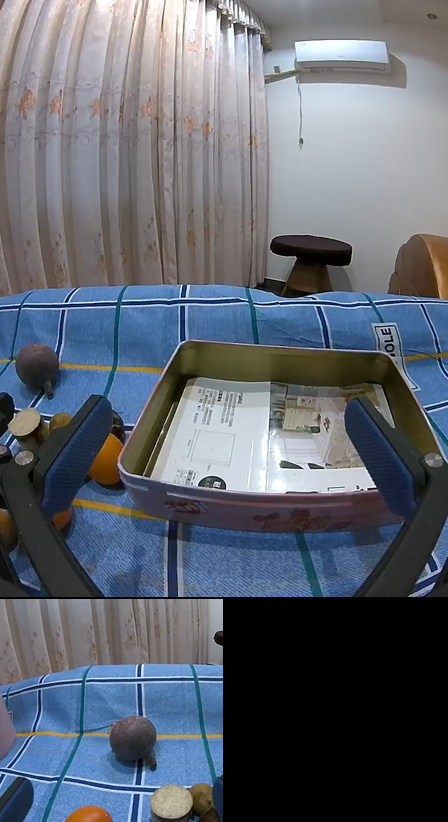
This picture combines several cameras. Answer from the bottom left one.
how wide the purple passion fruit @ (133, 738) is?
5 cm
